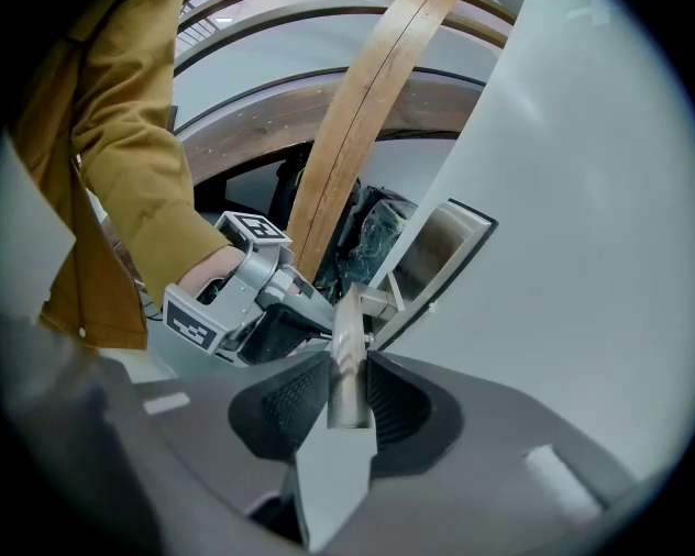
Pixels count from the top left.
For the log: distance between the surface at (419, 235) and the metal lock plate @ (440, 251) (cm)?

Roughly 4.5 cm

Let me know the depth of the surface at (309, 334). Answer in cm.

Roughly 18.5 cm

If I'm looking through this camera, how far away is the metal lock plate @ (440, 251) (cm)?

Roughly 13.4 cm

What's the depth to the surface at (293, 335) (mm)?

Roughly 178 mm

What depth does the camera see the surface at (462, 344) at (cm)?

Roughly 9.3 cm

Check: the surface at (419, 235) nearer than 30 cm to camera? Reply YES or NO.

YES

